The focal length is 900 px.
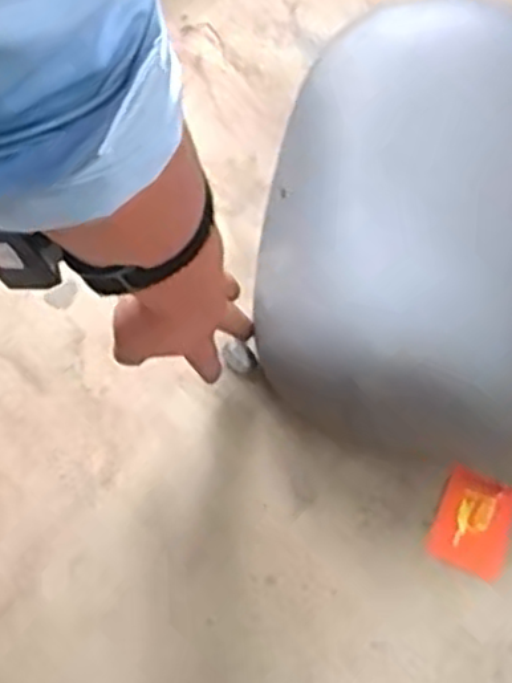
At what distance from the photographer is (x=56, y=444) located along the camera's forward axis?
69.8 cm

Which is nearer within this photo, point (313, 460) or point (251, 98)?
point (313, 460)

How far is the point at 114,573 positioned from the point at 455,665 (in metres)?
0.237

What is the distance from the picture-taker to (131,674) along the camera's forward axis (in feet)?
2.050

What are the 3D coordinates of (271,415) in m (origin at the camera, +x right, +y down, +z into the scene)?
(0.012, 0.055, 0.690)

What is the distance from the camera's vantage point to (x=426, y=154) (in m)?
0.656

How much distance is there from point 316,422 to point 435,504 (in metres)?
0.102

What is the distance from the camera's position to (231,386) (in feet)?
2.300

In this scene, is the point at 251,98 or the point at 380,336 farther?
the point at 251,98

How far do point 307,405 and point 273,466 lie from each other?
51 millimetres

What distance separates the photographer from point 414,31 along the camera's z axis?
2.296 feet

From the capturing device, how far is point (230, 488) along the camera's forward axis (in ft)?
2.208

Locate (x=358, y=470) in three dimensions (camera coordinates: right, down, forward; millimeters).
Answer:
(75, 92, 669)

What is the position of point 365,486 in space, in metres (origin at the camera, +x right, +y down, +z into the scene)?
(0.079, 0.103, 0.664)

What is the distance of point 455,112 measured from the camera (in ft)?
2.173

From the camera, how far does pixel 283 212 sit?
687 millimetres

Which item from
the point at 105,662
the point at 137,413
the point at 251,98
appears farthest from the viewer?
the point at 251,98

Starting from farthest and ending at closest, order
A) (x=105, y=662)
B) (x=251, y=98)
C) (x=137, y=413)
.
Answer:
(x=251, y=98) > (x=137, y=413) > (x=105, y=662)

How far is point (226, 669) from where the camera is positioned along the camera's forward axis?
2.039 feet

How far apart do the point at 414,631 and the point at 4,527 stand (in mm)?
298

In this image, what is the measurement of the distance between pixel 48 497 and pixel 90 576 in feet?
0.219

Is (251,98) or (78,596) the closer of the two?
(78,596)

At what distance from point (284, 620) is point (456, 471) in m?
0.157
